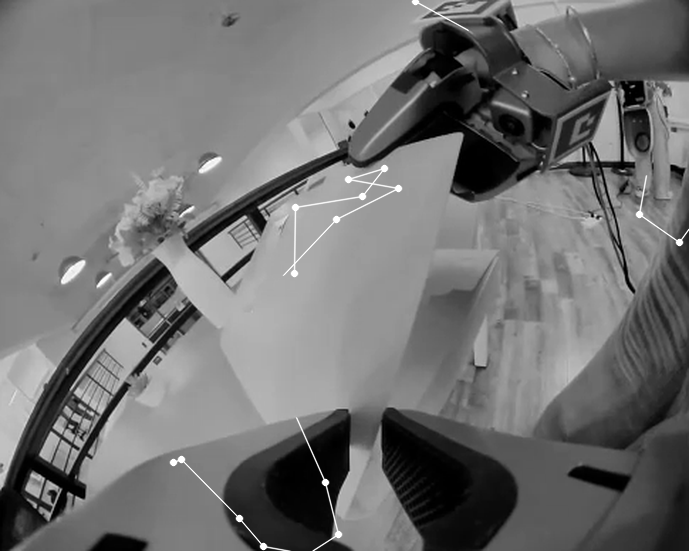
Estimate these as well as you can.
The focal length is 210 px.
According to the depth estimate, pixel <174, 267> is 41.5 cm from the camera.
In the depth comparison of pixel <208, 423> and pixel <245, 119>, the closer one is pixel <208, 423>.
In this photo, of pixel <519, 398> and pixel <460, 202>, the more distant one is pixel <519, 398>.
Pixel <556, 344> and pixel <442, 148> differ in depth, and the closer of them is pixel <442, 148>.
